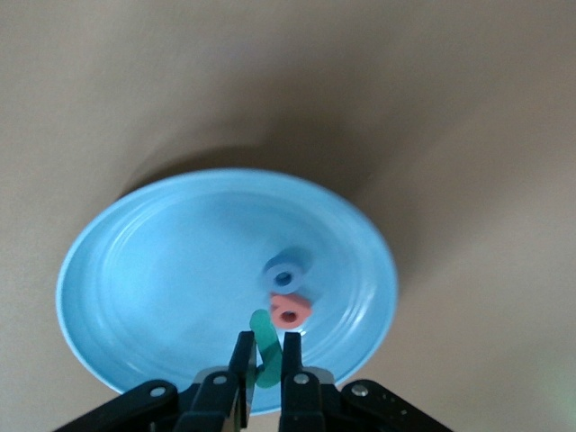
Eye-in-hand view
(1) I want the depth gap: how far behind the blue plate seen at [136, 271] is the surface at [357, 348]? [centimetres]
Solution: 4
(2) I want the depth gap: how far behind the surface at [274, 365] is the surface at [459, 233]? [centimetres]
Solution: 8
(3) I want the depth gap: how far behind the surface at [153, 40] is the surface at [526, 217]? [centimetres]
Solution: 7
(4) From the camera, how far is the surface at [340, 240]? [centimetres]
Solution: 21
